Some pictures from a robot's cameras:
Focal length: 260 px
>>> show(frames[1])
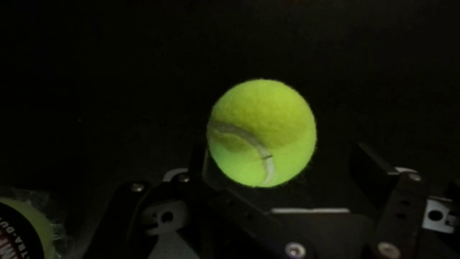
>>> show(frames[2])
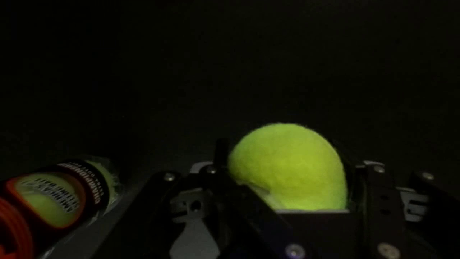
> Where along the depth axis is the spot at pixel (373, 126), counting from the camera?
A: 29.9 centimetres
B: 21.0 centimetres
A
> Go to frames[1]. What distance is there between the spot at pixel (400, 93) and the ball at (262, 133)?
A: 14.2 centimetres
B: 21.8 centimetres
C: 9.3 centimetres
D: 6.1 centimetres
A
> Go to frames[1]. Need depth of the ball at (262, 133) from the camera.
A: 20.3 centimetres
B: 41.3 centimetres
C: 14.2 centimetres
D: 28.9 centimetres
C
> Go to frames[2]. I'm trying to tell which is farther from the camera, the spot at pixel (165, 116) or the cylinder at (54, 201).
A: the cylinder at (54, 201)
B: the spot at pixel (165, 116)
B
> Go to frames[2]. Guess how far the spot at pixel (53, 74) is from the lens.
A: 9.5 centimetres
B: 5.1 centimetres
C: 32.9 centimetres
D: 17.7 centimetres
C
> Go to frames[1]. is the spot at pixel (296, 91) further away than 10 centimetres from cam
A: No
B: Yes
B
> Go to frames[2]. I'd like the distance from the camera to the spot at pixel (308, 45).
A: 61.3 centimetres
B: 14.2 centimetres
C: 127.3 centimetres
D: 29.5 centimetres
D
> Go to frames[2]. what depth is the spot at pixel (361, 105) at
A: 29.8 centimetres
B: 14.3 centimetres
A
